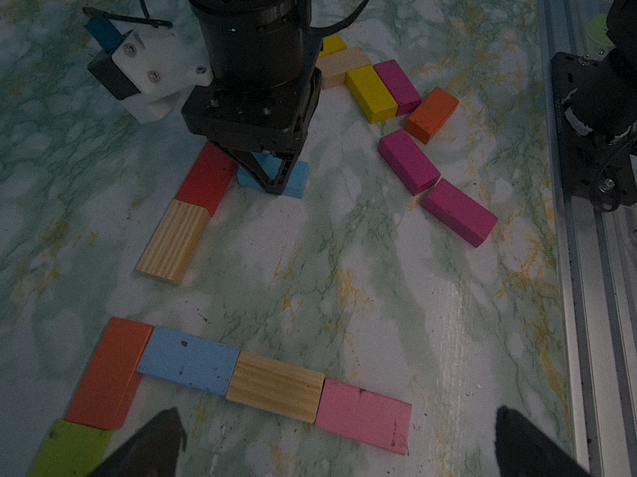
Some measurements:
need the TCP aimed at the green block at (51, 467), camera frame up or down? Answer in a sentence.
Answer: For the jaws to point directly at the green block at (51, 467), the camera frame direction is down.
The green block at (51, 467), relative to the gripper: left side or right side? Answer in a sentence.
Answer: Relative to my fingers, the green block at (51, 467) is on my left.
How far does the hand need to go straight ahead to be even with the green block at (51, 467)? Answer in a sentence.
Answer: The axial distance from the jaws to the green block at (51, 467) is 4.9 centimetres.
